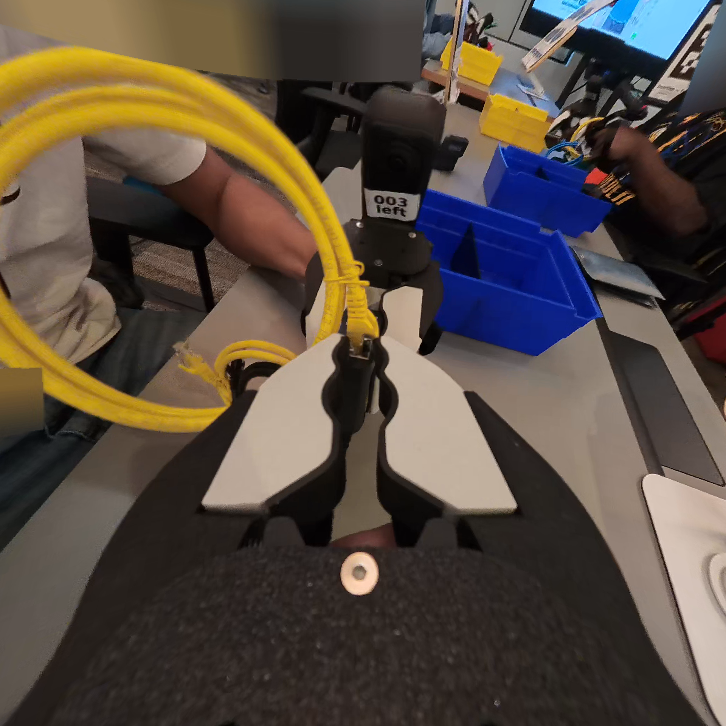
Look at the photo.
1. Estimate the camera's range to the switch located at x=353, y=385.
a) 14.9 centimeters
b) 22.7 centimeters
a
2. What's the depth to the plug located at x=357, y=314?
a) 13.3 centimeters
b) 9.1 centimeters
a
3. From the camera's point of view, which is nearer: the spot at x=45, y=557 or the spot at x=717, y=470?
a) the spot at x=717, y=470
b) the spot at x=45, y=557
b
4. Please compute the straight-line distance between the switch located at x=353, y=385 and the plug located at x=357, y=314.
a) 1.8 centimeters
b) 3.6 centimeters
b
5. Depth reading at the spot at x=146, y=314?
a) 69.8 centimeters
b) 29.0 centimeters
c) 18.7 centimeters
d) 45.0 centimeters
d
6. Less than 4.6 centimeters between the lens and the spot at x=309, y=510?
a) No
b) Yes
a
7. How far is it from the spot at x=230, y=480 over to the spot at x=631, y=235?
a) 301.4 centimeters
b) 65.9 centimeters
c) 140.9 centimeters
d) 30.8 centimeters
c
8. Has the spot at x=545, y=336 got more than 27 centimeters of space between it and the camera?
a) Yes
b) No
a
